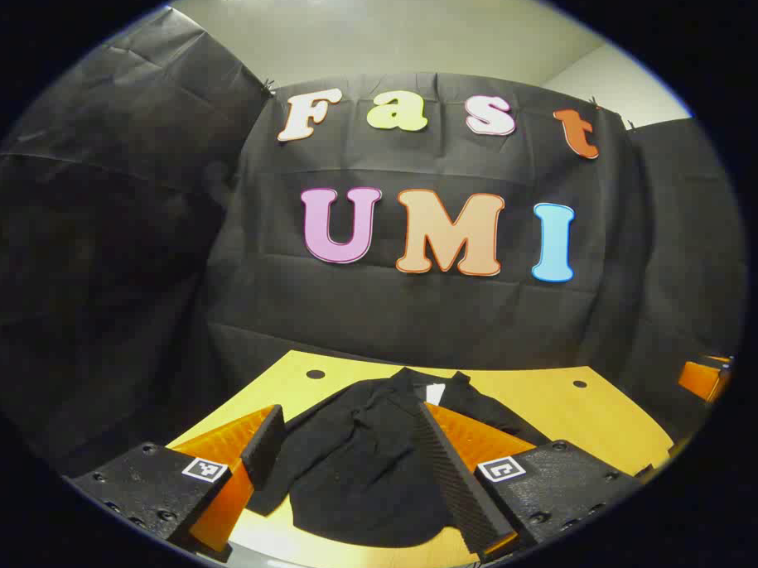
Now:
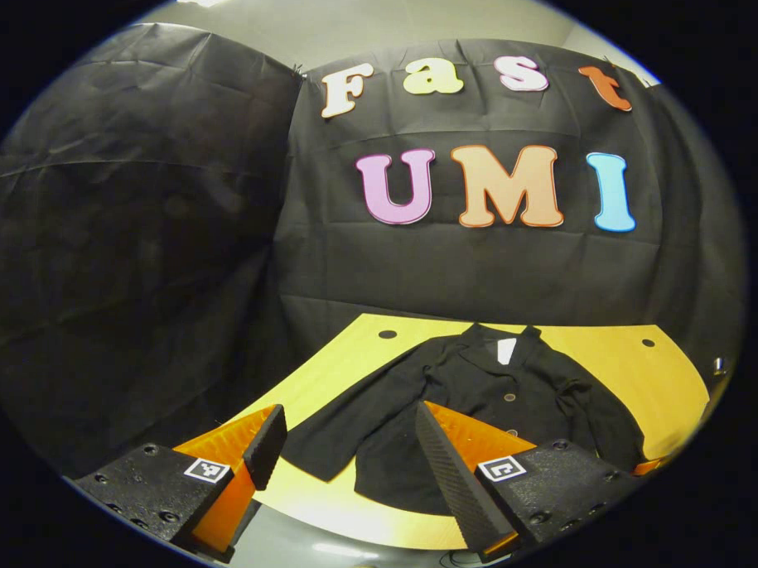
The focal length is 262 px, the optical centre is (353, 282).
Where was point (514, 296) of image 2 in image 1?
[443, 341]
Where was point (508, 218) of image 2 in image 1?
[445, 265]
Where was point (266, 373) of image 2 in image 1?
[191, 402]
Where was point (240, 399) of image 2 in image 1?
[167, 428]
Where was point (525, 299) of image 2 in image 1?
[455, 345]
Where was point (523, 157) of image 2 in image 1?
[469, 205]
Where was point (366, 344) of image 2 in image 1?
[295, 383]
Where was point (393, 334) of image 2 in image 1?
[322, 374]
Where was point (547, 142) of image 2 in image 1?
[497, 191]
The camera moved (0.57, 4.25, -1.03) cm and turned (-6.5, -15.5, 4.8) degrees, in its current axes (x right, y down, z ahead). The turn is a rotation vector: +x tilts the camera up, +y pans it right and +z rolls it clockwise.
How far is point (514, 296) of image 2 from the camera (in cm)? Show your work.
Match in image 1: (443, 341)
Lens distortion: too large to triangulate
Estimated depth ~ 71.7 cm
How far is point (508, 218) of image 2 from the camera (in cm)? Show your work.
Match in image 1: (445, 265)
Lens distortion: too large to triangulate
Estimated depth ~ 67.2 cm
